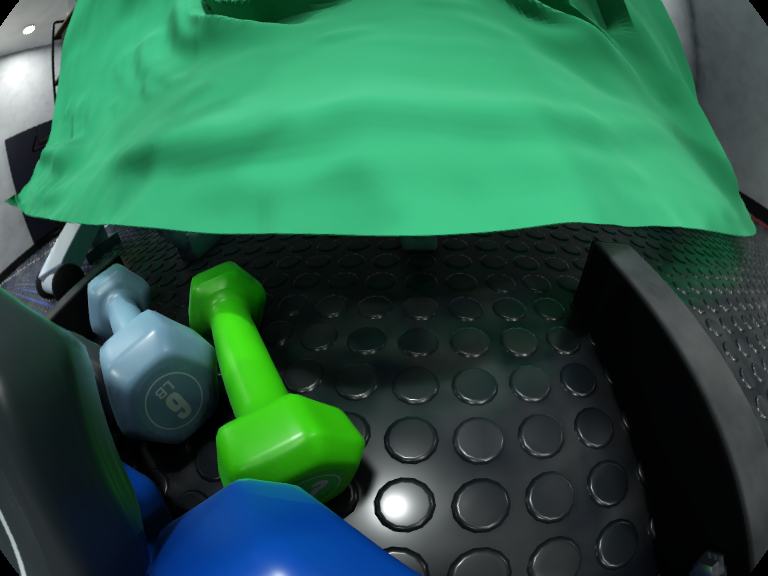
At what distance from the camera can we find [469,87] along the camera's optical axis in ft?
0.651

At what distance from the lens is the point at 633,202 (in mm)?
151

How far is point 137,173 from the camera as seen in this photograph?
171 millimetres

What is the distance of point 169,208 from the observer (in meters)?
0.140

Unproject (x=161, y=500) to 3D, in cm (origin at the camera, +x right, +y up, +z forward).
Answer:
(-9.5, -9.0, 6.7)

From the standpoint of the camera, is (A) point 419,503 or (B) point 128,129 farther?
(B) point 128,129

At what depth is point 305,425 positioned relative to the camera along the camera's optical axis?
8.0 cm

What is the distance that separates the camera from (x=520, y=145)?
0.154 m

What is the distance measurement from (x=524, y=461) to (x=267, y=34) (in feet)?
1.928

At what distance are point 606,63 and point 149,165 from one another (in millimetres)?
720

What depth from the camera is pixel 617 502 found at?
0.073m

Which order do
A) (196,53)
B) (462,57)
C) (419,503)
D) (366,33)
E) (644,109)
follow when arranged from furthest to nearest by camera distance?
1. (196,53)
2. (644,109)
3. (366,33)
4. (462,57)
5. (419,503)

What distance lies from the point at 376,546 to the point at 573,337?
19.3cm

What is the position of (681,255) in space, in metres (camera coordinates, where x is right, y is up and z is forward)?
(0.442, 0.048, 0.244)

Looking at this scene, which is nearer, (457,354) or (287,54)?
(457,354)

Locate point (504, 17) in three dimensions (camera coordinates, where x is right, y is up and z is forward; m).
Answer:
(0.220, 0.493, 0.305)

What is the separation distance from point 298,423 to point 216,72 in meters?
0.441

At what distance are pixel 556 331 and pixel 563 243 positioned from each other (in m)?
0.163

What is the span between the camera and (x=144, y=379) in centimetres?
9.1

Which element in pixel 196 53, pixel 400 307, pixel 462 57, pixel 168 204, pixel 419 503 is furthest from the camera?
pixel 196 53

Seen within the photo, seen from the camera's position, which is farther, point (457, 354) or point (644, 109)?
point (644, 109)

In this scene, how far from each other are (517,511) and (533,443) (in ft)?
0.121

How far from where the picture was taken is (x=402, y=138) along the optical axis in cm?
14.3
